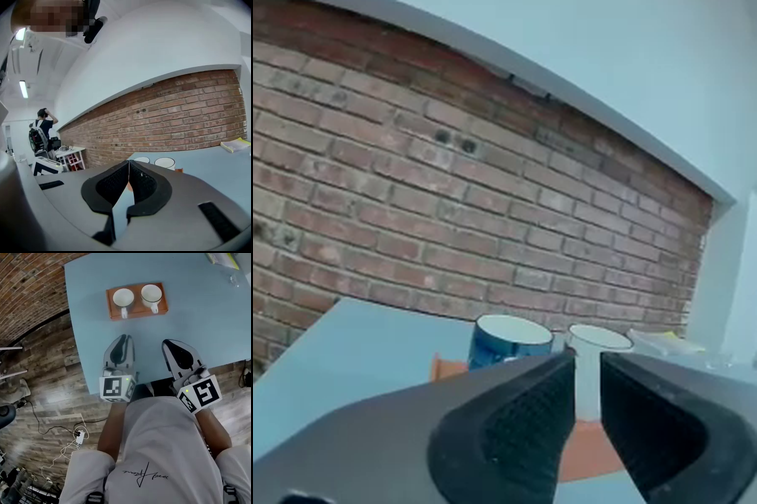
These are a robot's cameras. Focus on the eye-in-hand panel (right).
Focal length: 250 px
1. what depth is the spot at pixel column 737, row 216 at
(1) 119.7 cm
(2) 48.6 cm
(3) 76.3 cm
3
2. In this image, is the spot at pixel column 415, row 242 over 30 cm away from the camera?
(1) No
(2) Yes
2
3. Next: the spot at pixel column 523, row 95 or the spot at pixel column 651, row 302, which is closer to the camera?
(1) the spot at pixel column 523, row 95
(2) the spot at pixel column 651, row 302
1
4. Depth check: which is nearer the camera, the spot at pixel column 714, row 46 or the spot at pixel column 676, row 383?
(1) the spot at pixel column 714, row 46
(2) the spot at pixel column 676, row 383
2
5. dist the spot at pixel column 737, row 216 to the spot at pixel column 415, row 242?
(1) 118.3 cm
(2) 81.4 cm
(3) 171.8 cm
1
6. Range to the spot at pixel column 354, row 354?
(1) 21.1 cm
(2) 39.3 cm
2
